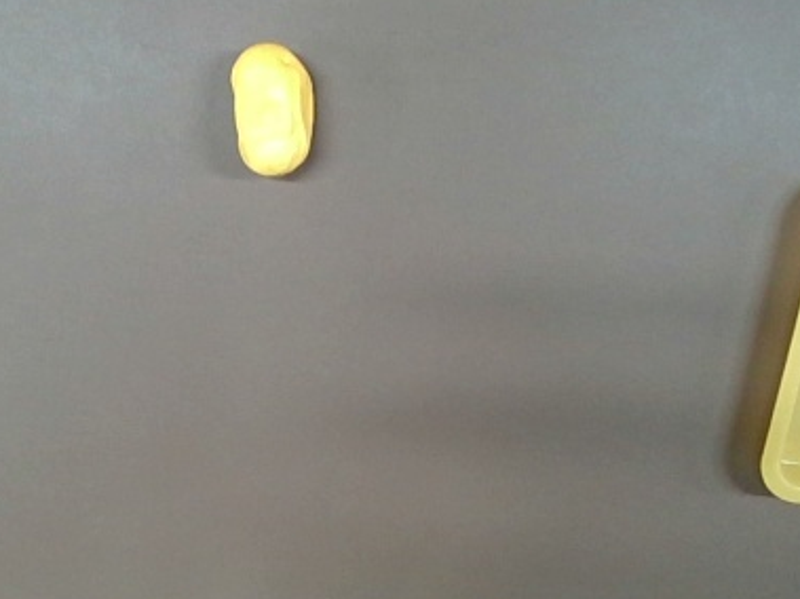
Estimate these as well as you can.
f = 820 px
Looking at this picture, how long is the potato, in m? Digits only. -> 0.093
Would you mind estimating how wide the potato is, in m? Digits only. -> 0.059
What distance is the potato from the camera at, in m? Digits only. -> 0.572
